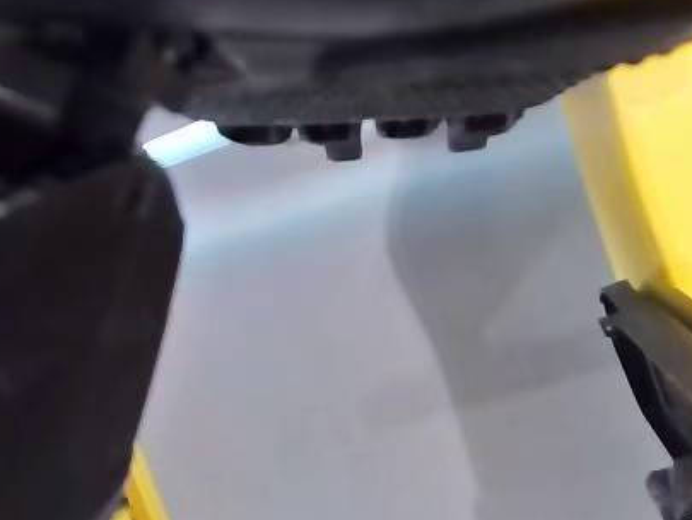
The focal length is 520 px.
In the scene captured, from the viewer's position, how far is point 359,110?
7.3cm

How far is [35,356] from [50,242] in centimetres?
1.2

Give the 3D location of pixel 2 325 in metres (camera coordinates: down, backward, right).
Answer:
(0.006, -0.045, -0.031)

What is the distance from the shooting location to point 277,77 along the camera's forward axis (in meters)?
0.06

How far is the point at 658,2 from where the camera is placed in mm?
58

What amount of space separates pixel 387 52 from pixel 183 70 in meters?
0.02

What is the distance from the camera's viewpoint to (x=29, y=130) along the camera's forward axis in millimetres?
47

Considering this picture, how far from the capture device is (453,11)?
0.179ft

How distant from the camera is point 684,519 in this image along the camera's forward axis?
0.662ft

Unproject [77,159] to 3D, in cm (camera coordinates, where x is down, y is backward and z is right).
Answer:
(-1.0, -4.8, -2.6)

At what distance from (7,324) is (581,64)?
7.0 cm

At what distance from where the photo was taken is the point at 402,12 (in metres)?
0.05

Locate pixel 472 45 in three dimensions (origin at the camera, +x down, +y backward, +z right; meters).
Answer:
(-0.024, -0.059, 0.014)

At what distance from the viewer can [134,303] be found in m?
0.06

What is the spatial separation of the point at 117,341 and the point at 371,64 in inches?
1.73

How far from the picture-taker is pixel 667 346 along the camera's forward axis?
0.26 m

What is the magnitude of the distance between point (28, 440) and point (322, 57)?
0.05 m
